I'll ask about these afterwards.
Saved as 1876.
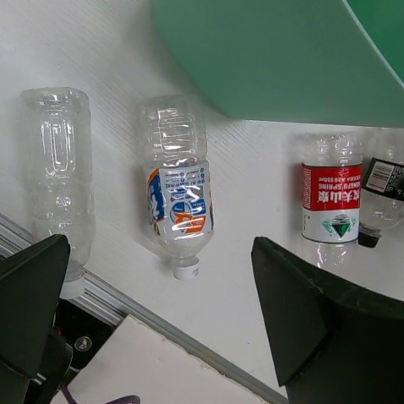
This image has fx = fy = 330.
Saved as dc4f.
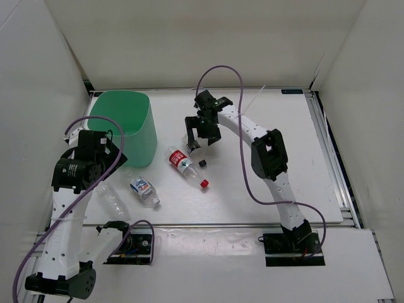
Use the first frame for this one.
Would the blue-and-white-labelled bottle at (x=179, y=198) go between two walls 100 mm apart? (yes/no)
Yes
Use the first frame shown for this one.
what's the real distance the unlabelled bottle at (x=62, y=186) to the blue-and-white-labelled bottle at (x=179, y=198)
117 mm
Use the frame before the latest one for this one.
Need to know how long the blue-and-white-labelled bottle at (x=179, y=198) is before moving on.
202 mm
